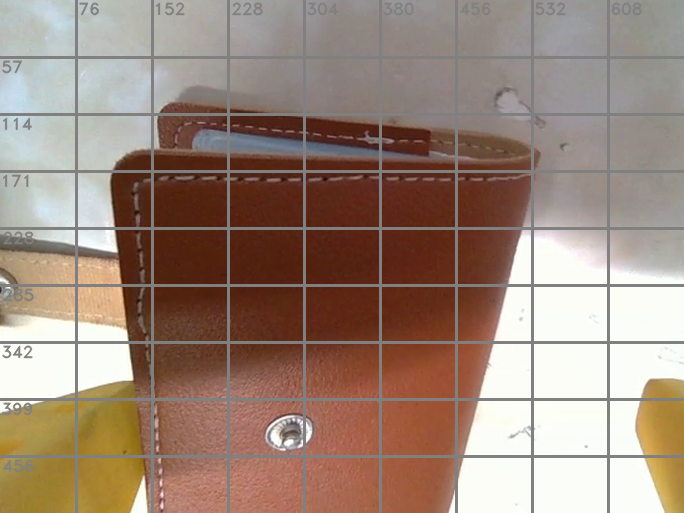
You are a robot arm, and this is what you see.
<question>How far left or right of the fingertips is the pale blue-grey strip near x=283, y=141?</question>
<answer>2.4 centimeters left</answer>
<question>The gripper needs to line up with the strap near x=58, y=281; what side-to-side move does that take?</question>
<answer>8.6 centimeters left</answer>
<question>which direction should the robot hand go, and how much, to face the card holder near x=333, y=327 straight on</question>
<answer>1.1 centimeters left / 2.1 centimeters up</answer>
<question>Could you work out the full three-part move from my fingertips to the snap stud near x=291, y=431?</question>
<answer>1.9 centimeters left / 0.1 centimeters down / 0.5 centimeters back</answer>
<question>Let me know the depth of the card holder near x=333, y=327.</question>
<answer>about 8.2 centimeters</answer>
